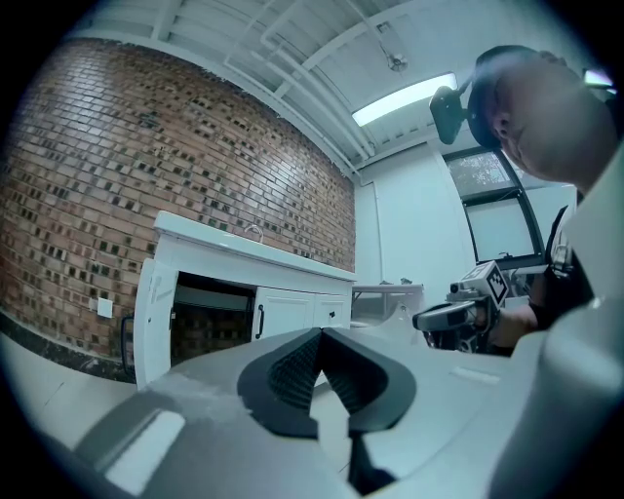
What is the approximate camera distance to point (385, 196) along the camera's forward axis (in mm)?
1808

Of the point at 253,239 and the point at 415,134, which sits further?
the point at 415,134

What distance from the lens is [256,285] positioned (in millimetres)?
500

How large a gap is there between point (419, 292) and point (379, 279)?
0.61m

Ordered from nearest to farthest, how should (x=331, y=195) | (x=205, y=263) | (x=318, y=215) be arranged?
1. (x=205, y=263)
2. (x=318, y=215)
3. (x=331, y=195)

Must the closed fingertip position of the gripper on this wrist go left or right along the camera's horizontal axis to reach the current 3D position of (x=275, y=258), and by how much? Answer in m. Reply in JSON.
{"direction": "left", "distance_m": 0.151}

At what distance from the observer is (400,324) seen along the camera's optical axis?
992mm

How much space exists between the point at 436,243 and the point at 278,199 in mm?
1609

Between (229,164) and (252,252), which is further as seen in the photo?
(229,164)

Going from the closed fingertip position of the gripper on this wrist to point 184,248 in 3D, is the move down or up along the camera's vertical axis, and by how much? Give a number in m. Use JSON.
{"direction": "up", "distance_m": 0.064}

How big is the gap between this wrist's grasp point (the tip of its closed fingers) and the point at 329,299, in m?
0.70

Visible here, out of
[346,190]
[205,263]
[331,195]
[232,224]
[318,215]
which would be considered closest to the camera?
[205,263]

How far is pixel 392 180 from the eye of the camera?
5.841ft

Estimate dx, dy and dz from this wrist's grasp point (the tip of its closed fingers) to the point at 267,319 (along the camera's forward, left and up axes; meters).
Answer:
(0.399, 0.184, -0.200)

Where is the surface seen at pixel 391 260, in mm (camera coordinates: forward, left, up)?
(1578, -882, -105)

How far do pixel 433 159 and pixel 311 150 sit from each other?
158.0 centimetres

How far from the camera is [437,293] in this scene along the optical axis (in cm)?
116.5

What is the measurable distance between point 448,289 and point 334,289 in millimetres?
1212

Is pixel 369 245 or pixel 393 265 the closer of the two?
pixel 393 265

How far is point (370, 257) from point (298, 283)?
136.9 centimetres

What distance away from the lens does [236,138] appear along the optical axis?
2.992 feet

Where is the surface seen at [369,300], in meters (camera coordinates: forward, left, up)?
(1.631, -0.640, -0.580)

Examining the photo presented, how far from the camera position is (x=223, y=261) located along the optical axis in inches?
16.79

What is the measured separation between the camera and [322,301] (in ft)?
2.41

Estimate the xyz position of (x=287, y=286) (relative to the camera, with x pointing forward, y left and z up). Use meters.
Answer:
(0.592, 0.114, -0.143)

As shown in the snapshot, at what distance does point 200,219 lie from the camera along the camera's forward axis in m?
0.73

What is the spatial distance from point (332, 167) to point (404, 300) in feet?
5.94
